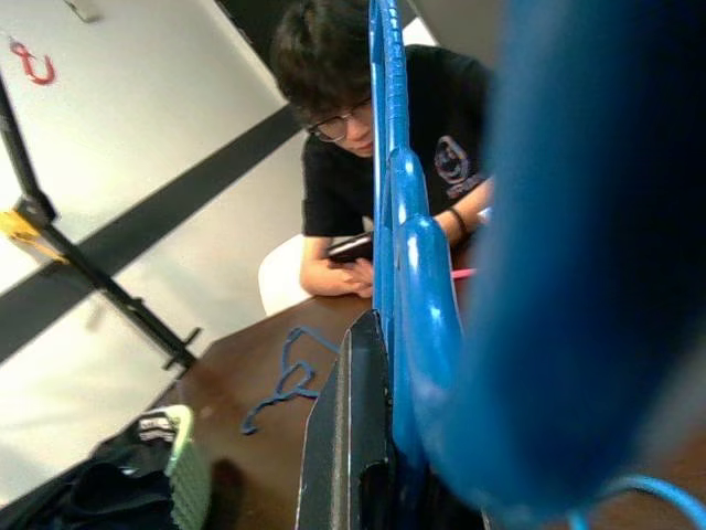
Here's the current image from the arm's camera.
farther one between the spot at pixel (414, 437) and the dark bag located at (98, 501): the dark bag located at (98, 501)
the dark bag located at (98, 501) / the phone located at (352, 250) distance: 36.9 cm
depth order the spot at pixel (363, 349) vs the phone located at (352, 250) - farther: the phone located at (352, 250)
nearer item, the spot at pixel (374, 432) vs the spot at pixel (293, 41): the spot at pixel (374, 432)
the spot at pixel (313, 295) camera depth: 92.2 cm
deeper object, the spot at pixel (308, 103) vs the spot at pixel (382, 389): the spot at pixel (308, 103)
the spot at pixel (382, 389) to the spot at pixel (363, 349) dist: 1.0 cm
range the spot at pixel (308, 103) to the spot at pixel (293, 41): 8.5 cm
